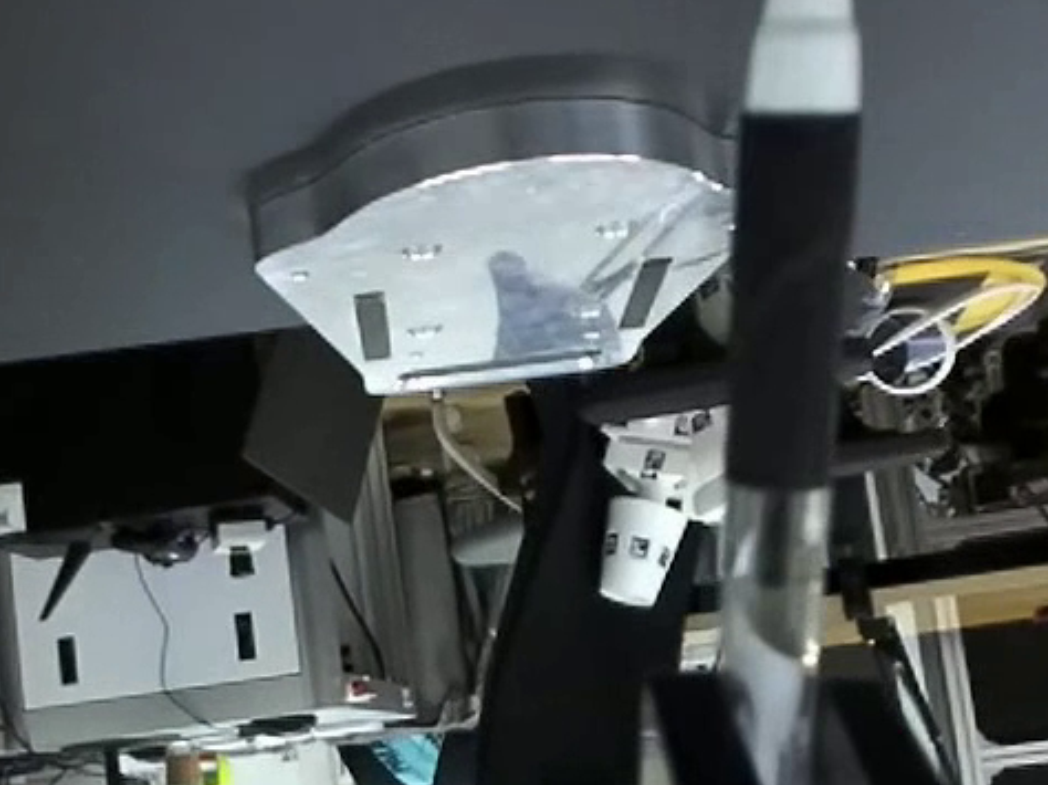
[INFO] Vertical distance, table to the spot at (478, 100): 0 inches.
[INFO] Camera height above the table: 9 inches.
